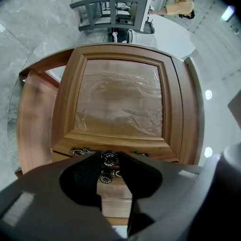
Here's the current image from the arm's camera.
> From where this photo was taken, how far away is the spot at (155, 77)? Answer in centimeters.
14.8cm
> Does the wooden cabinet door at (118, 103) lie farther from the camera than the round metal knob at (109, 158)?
yes
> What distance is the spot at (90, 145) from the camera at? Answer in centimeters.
10.7cm
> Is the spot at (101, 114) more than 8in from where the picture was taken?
no
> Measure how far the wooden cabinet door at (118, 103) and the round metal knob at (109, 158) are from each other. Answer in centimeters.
8.9cm
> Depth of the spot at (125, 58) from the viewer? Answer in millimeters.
143mm
